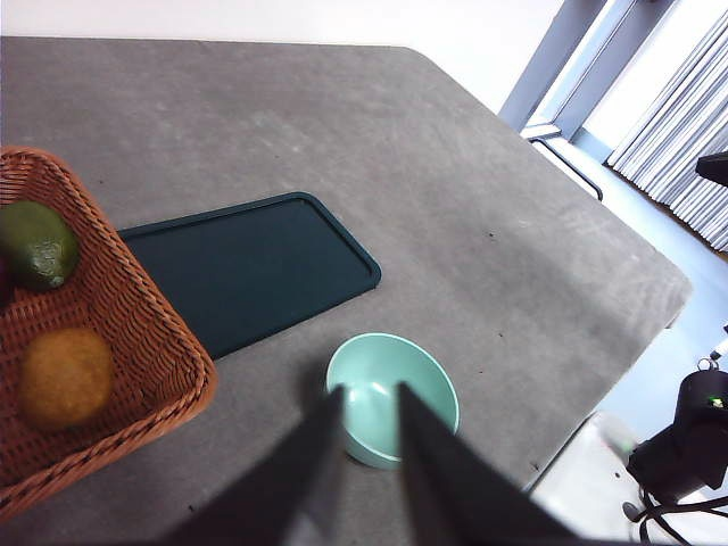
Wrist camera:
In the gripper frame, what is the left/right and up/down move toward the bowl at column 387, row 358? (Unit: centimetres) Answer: right by 1.2 cm / down by 17.3 cm
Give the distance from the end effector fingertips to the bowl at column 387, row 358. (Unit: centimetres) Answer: about 36.3 cm
